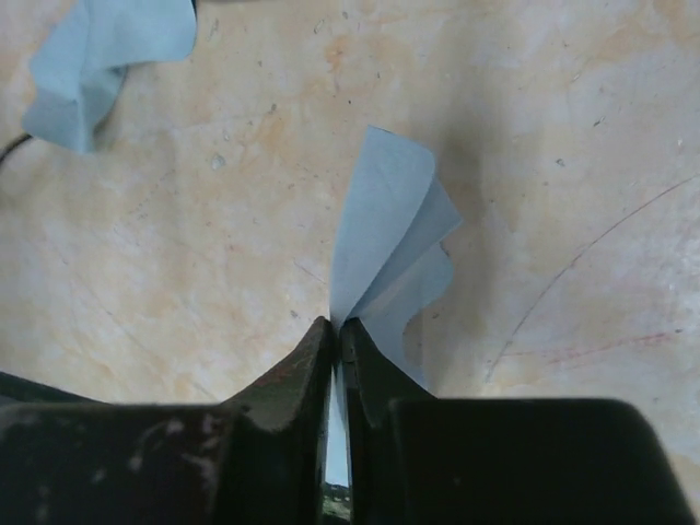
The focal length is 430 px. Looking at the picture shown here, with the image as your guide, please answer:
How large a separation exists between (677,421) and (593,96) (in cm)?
12.0

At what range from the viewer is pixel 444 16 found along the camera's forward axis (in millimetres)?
165

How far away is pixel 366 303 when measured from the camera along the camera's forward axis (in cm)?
14.1

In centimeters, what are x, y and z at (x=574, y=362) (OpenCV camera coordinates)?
(8.7, 3.7, 16.5)

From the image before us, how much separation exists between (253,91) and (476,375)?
0.555 ft

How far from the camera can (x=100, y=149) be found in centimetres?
26.5

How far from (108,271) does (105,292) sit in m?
0.02

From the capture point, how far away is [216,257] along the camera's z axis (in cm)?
23.8

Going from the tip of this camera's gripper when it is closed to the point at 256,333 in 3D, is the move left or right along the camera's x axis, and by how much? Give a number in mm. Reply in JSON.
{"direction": "left", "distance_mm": 47}

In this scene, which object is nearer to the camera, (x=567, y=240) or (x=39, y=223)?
(x=567, y=240)

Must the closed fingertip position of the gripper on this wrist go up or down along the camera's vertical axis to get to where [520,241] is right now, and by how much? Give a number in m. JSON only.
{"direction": "up", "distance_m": 0.030}

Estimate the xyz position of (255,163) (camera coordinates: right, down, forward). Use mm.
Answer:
(-48, -52, 215)

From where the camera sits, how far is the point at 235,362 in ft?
0.80

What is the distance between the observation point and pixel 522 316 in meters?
0.17

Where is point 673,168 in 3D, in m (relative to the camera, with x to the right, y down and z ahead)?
(0.108, -0.033, 0.142)

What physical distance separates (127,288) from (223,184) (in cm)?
10.8

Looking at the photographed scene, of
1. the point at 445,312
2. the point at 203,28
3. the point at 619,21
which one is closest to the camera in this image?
the point at 619,21

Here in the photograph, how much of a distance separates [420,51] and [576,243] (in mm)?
97

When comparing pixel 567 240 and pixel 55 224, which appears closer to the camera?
pixel 567 240

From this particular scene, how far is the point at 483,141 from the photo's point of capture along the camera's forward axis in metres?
0.17

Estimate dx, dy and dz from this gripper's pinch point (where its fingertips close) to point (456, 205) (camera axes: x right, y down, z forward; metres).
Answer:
(0.047, -0.045, 0.026)

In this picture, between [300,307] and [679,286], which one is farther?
[300,307]

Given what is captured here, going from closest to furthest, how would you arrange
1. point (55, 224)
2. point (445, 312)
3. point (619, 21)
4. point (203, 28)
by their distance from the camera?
point (619, 21) → point (445, 312) → point (203, 28) → point (55, 224)

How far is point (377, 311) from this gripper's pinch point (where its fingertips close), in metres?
0.01

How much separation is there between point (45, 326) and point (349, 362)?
32.7cm

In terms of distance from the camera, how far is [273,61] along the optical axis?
20.1 centimetres

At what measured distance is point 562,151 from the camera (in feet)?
0.51
